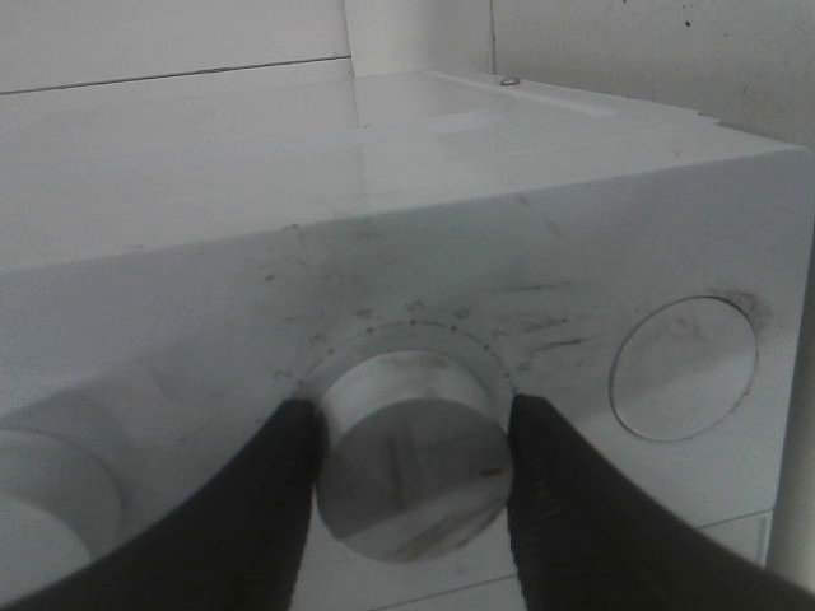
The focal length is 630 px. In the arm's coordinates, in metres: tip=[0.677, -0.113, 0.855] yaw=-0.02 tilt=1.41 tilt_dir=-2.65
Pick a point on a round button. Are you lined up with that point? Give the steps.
Round button: at (685, 369)
Going straight down, the gripper lands at: (408, 446)
Offset right in the image ≈ -0.010 m, ignoring height (the point only appears right of the landing spot because of the viewpoint)
Offset up in the image ≈ -0.005 m, ignoring height (the point only appears above the landing spot because of the viewpoint)
Image right, in the arm's axes = (cos(yaw), sin(yaw)) = (cos(-0.02), sin(-0.02)) = (1.000, -0.020)
Image up, in the arm's axes = (-sin(yaw), cos(yaw)) = (0.020, 1.000)
Move = offset right × image right + offset up × image up = -0.010 × (1.000, -0.020) + (-0.005) × (0.020, 1.000) = (-0.010, -0.005) m
Goal = tip + move = (0.677, -0.113) + (-0.010, -0.005) = (0.667, -0.118) m
Length of the move = √((-0.010)² + (-0.005)²) = 0.011 m
Lined up (within 0.02 m)? 0.011 < 0.02, so yes
